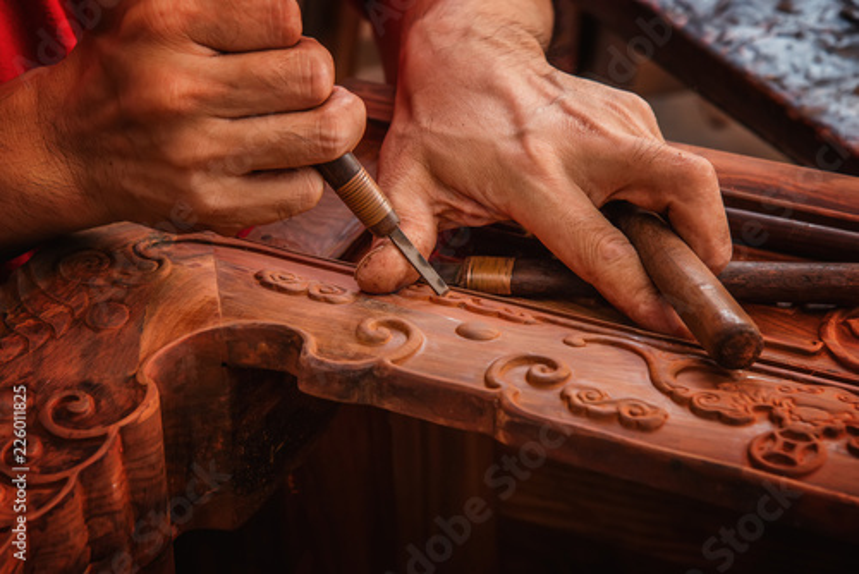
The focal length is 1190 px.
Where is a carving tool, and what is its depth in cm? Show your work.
Position in the image: (689, 287)
Opposite edges: (617, 201), (751, 363)
Span in the image = sqrt((751 - 617)^2 + (363 - 201)^2) = 210 px
Physical span ≈ 7.7 cm
Distance = focal length * physical span / span in the image = 1190 * 7.7 / 210 = 43.6 cm
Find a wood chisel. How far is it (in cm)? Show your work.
Position in the image: (375, 212)
Opposite edges: (332, 162), (445, 293)
Span in the image = sqrt((445 - 332)^2 + (293 - 162)^2) = 173 px
Physical span ≈ 6.6 cm
Distance = focal length * physical span / span in the image = 1190 * 6.6 / 173 = 45.4 cm
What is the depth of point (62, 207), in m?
0.471
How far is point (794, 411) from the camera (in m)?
0.404
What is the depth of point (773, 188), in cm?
54.2
